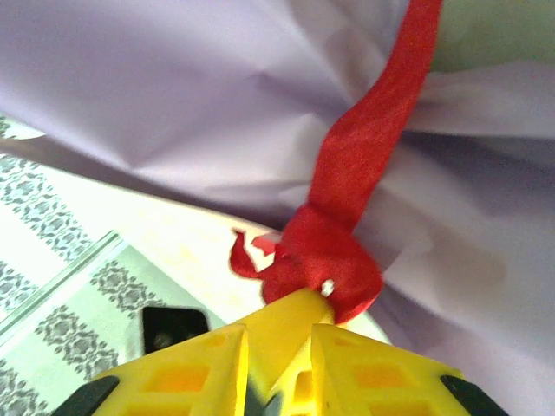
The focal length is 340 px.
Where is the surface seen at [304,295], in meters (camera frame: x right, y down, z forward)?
(0.010, 0.029, 0.120)

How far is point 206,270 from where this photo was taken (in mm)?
491

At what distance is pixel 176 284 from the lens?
0.78 metres

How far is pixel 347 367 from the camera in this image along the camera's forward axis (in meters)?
0.07

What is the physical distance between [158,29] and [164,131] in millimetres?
42

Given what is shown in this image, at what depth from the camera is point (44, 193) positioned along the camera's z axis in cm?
56.3

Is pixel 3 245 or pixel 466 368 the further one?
pixel 3 245

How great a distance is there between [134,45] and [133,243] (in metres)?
0.63

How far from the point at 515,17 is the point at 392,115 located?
47 millimetres

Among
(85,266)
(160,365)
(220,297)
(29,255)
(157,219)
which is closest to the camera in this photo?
(160,365)

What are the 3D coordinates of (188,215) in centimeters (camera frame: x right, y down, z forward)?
(-9.7, 0.4, 37.1)

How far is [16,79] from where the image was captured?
0.436 feet

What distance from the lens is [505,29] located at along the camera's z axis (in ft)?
0.32

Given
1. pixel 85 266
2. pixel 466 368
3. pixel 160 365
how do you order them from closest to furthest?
pixel 160 365, pixel 466 368, pixel 85 266

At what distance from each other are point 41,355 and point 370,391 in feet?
2.70

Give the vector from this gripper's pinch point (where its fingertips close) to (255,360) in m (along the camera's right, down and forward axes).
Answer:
(-0.007, 0.010, 0.010)

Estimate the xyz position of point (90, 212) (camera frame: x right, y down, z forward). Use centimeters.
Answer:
(-38.0, 0.2, 68.8)

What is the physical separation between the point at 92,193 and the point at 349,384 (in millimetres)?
636

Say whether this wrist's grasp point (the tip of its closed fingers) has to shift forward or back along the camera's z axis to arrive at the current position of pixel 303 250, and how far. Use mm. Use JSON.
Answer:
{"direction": "forward", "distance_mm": 19}

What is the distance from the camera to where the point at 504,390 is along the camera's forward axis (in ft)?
0.41

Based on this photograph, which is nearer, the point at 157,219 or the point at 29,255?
the point at 157,219

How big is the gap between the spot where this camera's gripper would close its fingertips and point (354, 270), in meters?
0.03

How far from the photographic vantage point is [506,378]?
0.12m

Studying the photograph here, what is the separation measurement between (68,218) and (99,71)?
0.61m

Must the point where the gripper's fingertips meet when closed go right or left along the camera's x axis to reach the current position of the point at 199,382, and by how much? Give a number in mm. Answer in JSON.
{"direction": "left", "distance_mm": 17}

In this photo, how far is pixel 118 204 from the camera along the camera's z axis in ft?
1.78

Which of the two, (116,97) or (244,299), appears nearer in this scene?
(116,97)
